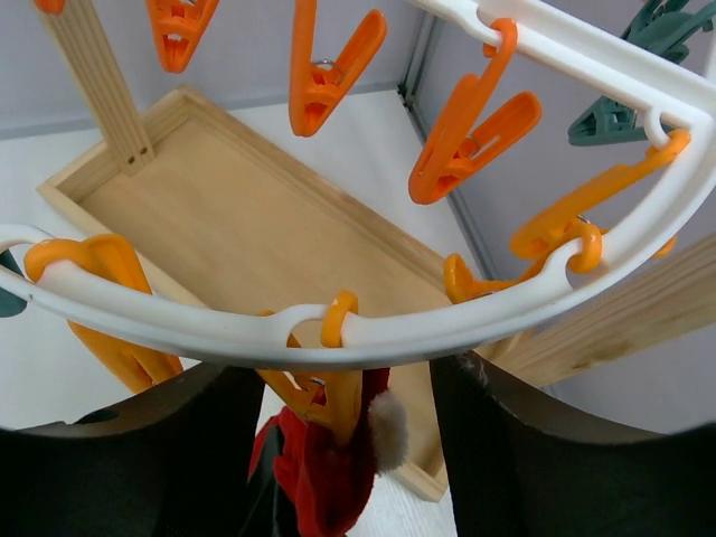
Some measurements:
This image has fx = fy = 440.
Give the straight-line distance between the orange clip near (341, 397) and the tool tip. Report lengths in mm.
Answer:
38 mm from the fingertips.
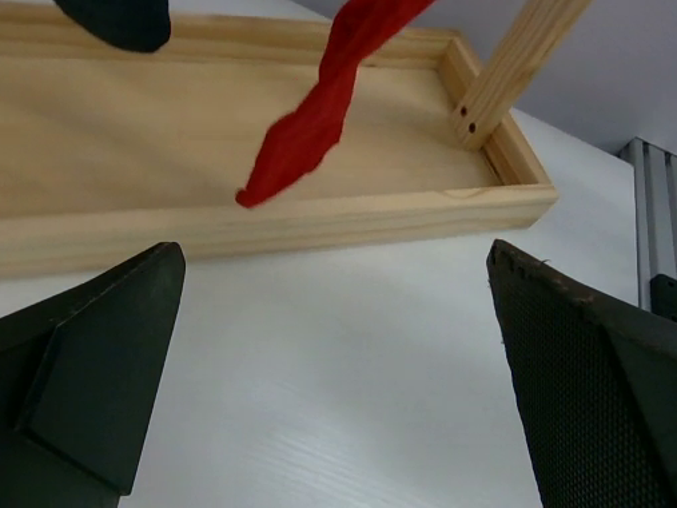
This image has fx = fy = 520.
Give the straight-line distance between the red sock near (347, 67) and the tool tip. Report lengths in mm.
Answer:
69 mm from the fingertips.
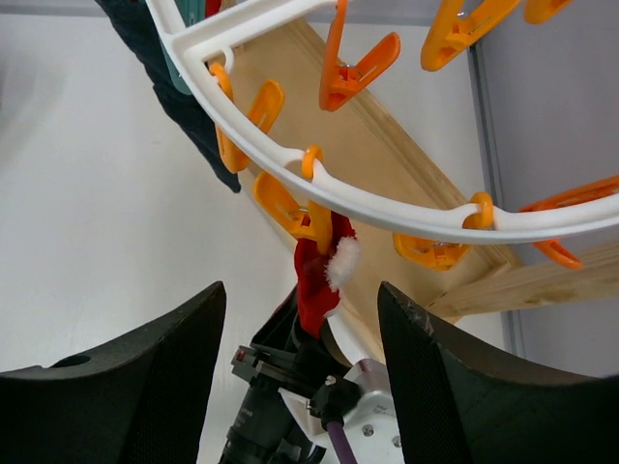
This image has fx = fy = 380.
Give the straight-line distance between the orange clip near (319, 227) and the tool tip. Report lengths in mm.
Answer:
31 mm from the fingertips.
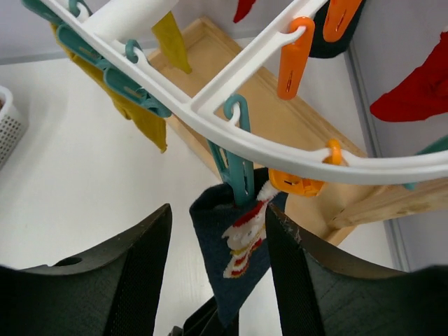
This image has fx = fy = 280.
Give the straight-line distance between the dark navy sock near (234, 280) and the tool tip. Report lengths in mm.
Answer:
93 mm from the fingertips.
